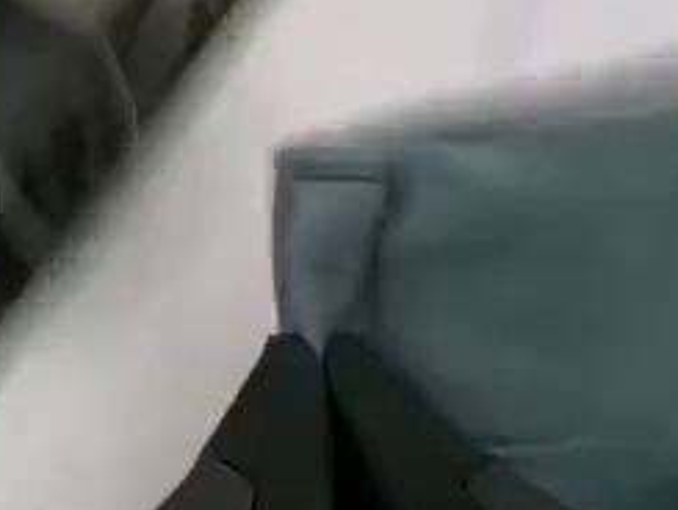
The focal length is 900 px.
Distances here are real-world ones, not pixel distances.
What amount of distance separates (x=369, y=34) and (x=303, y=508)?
0.198 m

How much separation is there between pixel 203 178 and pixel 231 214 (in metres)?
0.014

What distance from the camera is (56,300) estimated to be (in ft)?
0.712

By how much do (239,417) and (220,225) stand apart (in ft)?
0.479

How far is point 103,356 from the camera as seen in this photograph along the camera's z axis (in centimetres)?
20.9

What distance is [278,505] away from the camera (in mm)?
65

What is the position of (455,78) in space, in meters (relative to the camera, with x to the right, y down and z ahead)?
(0.030, -0.047, 0.239)

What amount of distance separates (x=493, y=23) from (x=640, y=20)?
39 millimetres

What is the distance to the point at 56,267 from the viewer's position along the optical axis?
22.1 cm

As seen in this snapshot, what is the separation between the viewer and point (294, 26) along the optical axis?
0.249 m

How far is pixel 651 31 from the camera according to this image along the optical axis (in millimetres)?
246

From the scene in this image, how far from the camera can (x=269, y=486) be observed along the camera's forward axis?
0.221 ft

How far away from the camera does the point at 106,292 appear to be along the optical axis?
0.712ft

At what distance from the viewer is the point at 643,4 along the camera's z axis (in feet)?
0.819

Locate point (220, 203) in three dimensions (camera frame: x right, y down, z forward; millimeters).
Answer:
(-31, -13, 226)

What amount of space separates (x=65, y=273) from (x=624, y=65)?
0.155 metres

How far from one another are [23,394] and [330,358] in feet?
0.437

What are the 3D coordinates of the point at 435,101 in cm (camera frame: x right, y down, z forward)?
(2.5, -4.0, 23.6)
